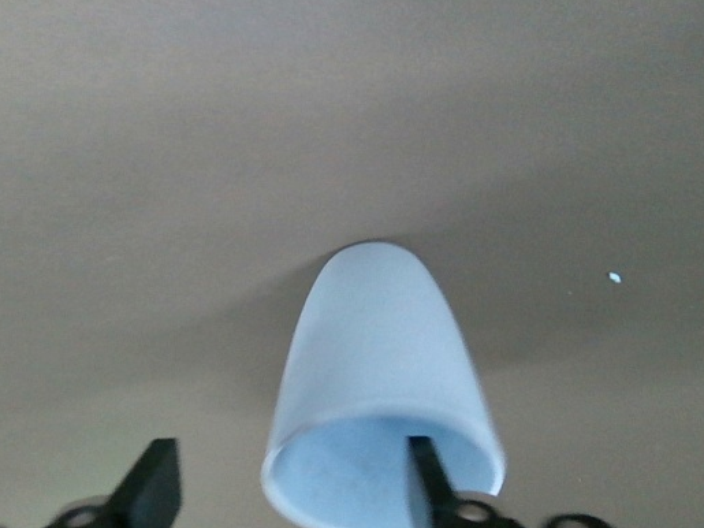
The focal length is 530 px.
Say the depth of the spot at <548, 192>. 23.2 cm
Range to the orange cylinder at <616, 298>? I can't see the orange cylinder here.
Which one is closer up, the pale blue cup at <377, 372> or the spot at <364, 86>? the pale blue cup at <377, 372>
